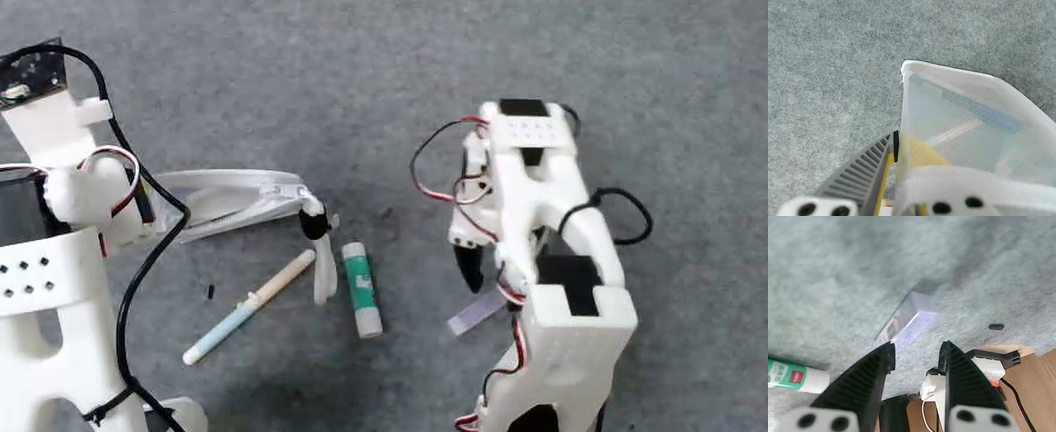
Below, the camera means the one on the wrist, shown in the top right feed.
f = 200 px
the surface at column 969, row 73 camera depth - 9.8in.
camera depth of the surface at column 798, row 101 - 9.4in.
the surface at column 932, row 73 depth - 9.7in.
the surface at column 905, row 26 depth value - 9.3in.
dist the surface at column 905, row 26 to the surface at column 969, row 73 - 3.7in.
